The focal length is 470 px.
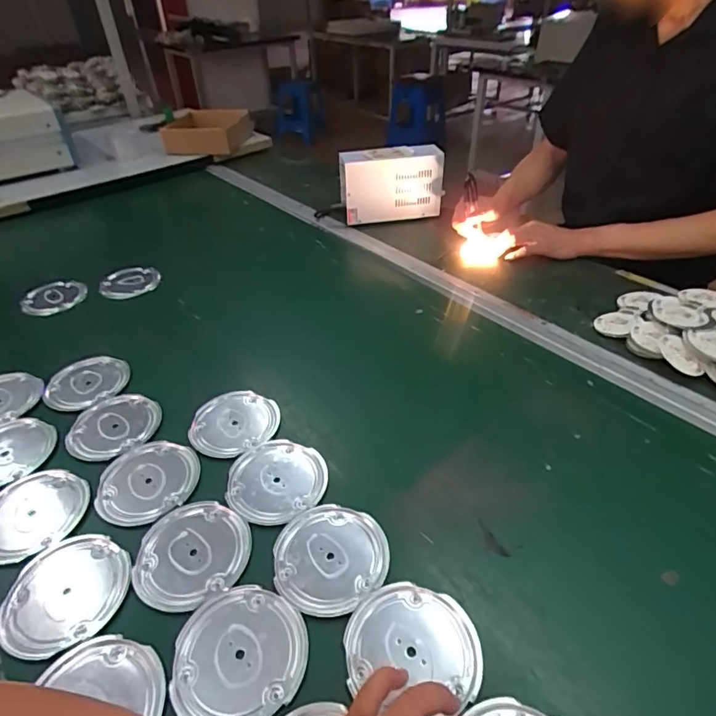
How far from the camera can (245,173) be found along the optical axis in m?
1.272

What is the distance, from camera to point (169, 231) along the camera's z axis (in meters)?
1.253

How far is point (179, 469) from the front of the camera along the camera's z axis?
21.06 inches

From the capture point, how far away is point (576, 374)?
2.053 ft

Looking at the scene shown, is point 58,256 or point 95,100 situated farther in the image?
point 95,100

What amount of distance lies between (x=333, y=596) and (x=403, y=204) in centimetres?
80.8

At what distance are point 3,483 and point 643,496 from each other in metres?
0.684

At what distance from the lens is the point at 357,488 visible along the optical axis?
1.648 feet

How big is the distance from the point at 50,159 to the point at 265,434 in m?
1.057

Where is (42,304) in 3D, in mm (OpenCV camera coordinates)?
(-535, -91, 801)

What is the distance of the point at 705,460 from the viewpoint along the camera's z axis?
1.673 feet

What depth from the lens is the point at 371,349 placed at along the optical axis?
0.721 m

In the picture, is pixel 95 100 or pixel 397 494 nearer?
pixel 397 494

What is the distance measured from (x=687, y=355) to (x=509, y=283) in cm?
29.1

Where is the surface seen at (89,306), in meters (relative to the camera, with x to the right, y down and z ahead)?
(-0.461, -0.088, 0.812)

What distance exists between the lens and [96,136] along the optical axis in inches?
54.40

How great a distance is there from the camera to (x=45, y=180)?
45.43 inches

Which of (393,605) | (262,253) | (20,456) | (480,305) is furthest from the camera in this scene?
(262,253)

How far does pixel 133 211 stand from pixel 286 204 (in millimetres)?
421

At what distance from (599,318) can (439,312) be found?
0.235 meters

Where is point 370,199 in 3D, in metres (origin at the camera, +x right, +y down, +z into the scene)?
(0.027, -0.333, 0.995)

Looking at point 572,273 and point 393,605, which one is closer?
point 393,605

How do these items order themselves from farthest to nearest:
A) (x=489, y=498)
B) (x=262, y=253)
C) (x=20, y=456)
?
(x=262, y=253) → (x=20, y=456) → (x=489, y=498)
